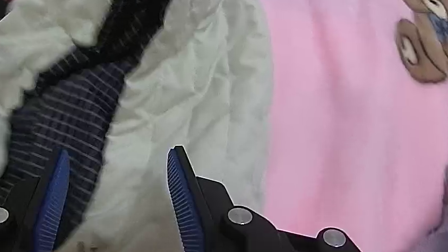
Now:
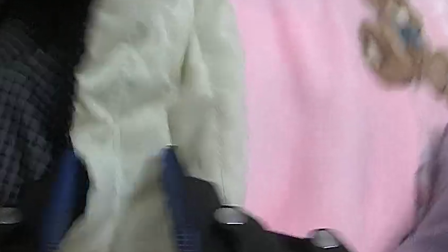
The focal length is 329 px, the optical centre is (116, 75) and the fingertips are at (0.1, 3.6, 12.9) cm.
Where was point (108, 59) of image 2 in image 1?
[152, 69]
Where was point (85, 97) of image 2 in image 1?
[129, 98]
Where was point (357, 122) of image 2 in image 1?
[388, 121]
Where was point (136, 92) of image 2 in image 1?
[168, 95]
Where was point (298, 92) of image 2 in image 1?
[332, 94]
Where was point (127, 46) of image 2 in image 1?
[166, 60]
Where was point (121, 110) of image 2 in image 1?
[156, 109]
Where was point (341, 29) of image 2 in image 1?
[377, 31]
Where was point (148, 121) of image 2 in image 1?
[176, 119]
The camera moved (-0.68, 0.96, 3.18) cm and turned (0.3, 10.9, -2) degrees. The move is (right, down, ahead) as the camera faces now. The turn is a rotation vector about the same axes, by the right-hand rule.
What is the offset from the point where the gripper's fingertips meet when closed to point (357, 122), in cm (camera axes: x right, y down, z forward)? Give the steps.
In image 1: (388, 121)
Lens distortion: too large to triangulate
Estimated depth ≈ 19.5 cm
Right of the camera ≈ 18.1 cm
Down from the camera ≈ 3.5 cm
From the fingertips = (right, down, depth) - fingertips = (18.1, 3.5, 19.5) - (0.1, 3.6, 12.9) = (18.0, -0.1, 6.6) cm
Would closing now pinch that exact spot? no
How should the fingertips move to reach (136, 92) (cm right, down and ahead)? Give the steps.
In image 1: (168, 95)
Lens distortion: too large to triangulate
Estimated depth ≈ 12.6 cm
Right of the camera = (x - centre x) · depth / focal length = (136 - 116) · 12.6 / 329 = 0.8 cm
Down from the camera = (y - centre y) · depth / focal length = (92 - 75) · 12.6 / 329 = 0.7 cm
From the fingertips = (right, down, depth) - fingertips = (0.8, 0.7, 12.6) - (0.1, 3.6, 12.9) = (0.7, -2.9, -0.3) cm
Would closing now pinch that exact spot? no
